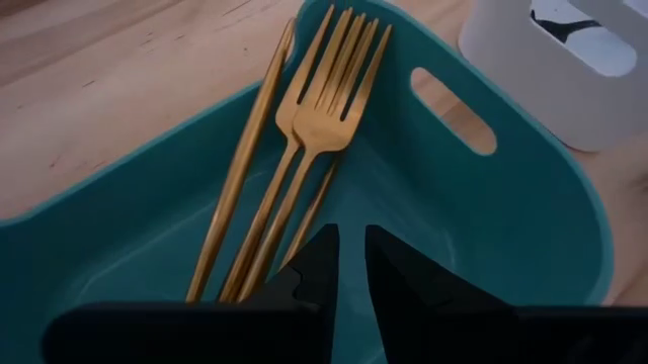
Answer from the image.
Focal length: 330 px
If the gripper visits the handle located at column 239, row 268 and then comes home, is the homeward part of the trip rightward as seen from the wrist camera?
yes

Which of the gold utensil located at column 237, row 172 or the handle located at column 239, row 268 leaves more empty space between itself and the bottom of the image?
the gold utensil

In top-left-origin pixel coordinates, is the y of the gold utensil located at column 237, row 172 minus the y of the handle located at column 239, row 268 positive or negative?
negative

